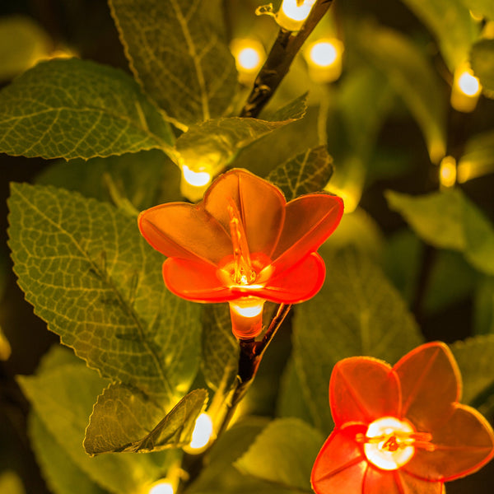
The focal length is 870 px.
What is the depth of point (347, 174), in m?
0.273
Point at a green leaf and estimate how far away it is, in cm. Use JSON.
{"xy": [103, 291], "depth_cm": 16.9}
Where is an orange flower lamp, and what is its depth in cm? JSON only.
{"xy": [244, 246], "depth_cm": 15.5}
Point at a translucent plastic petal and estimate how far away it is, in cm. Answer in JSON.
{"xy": [185, 232], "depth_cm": 15.9}
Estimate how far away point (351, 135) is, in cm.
27.6
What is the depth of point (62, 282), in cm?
16.5
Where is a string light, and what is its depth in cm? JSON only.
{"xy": [465, 90], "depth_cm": 23.6}
